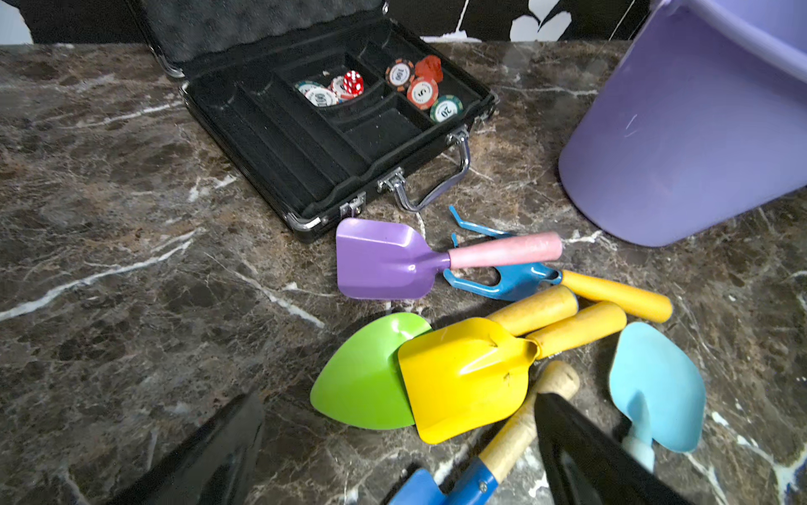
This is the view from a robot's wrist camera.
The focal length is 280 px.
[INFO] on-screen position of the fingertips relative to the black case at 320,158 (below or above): Below
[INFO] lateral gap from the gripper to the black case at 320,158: Left by 7 cm
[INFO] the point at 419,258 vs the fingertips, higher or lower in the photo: Higher
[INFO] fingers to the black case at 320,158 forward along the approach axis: 22 cm
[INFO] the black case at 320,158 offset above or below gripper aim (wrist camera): Up by 3 cm
